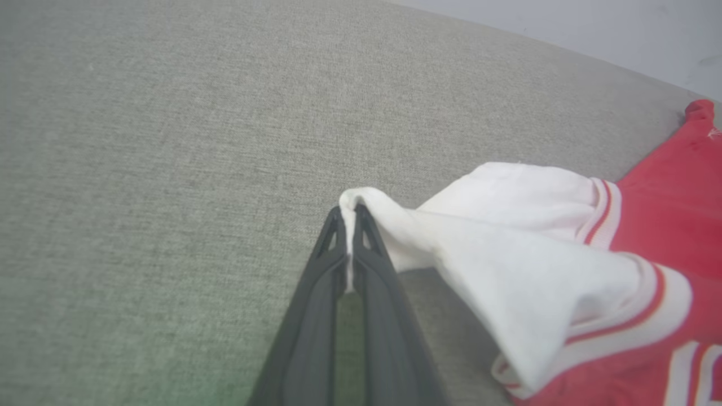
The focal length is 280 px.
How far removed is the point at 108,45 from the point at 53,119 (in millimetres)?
72

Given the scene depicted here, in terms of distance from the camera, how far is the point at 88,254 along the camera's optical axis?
0.317ft

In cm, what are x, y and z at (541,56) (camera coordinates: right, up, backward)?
(19.0, 14.1, -28.3)

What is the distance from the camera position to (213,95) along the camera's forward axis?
15.4 cm

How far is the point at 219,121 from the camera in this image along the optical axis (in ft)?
0.468

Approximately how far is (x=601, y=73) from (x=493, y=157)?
0.813 ft

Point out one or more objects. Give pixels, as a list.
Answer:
- white sleeve [507,236]

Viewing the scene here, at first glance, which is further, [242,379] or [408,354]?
[242,379]

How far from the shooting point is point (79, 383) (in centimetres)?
7.8

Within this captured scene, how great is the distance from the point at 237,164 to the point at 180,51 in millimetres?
107

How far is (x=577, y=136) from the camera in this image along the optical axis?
0.196m

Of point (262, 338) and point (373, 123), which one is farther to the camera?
point (373, 123)

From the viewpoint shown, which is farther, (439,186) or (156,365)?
(439,186)

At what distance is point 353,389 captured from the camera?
3.57 inches

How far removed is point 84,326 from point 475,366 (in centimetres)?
13.7

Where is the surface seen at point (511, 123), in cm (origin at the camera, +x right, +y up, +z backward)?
(10.5, 4.7, -18.9)

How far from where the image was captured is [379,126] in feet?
0.532

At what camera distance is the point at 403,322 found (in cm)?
6.2
